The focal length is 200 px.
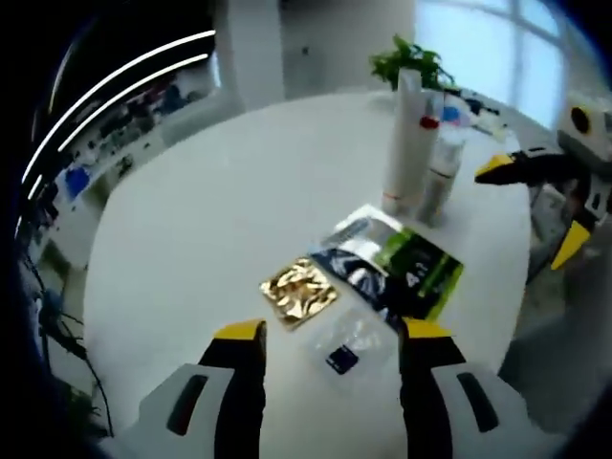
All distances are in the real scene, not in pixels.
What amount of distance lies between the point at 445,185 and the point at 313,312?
20.1cm

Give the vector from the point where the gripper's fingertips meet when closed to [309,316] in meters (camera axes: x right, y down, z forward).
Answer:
(-0.013, 0.027, 0.058)

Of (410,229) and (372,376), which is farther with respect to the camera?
(410,229)

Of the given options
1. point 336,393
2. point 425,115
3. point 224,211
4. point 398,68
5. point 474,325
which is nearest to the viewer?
point 336,393

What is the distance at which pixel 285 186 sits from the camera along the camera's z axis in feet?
1.082

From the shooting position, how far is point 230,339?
8.1 cm

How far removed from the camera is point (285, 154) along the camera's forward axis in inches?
16.57

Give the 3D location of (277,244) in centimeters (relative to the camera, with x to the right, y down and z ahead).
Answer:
(-5.9, 1.1, 24.6)

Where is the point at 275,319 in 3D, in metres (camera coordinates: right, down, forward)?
(-0.048, 0.082, 0.181)

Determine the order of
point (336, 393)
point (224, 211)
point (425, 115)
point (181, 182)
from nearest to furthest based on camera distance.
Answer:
point (336, 393) < point (425, 115) < point (224, 211) < point (181, 182)

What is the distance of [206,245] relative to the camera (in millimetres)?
250

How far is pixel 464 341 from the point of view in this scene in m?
0.147

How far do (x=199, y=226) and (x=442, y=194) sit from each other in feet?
1.144

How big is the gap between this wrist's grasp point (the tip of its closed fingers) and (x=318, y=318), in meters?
0.064

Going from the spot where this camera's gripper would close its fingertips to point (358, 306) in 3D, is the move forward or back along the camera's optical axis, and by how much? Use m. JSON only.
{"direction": "forward", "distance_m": 0.063}

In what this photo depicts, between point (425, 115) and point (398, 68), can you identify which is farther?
point (398, 68)

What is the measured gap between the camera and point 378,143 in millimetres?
443

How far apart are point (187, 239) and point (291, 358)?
23.2 cm

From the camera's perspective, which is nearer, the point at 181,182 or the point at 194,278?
the point at 194,278

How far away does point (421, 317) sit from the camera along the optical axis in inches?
6.74

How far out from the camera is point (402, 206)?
257 mm

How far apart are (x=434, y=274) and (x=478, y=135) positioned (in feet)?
2.590

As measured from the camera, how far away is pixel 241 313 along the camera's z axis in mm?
185

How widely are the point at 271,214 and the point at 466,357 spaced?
0.302 metres

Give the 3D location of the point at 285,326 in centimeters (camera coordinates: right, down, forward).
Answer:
(-3.8, 8.6, 17.6)

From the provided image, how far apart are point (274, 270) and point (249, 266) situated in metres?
0.034

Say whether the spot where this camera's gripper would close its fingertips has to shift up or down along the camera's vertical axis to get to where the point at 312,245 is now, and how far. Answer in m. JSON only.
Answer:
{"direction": "up", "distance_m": 0.039}
